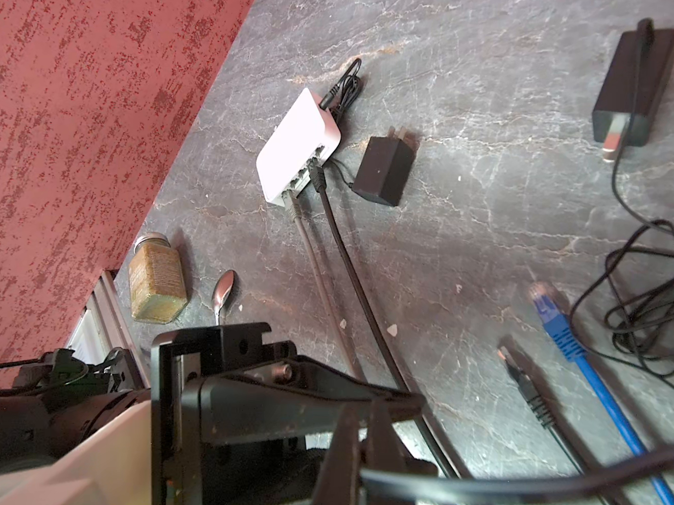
[INFO] further back: the surface at x=282, y=374 or the white box near x=300, y=146: the white box near x=300, y=146
[INFO] camera range to the surface at x=492, y=240: 9.3 in
[INFO] d(the white box near x=300, y=146, the surface at x=95, y=355): 19.8 in
[INFO] farther from camera (the surface at x=624, y=11 vs the surface at x=91, y=222): the surface at x=91, y=222
[INFO] foreground pick, the surface at x=95, y=355 vs the surface at x=224, y=161: the surface at x=224, y=161
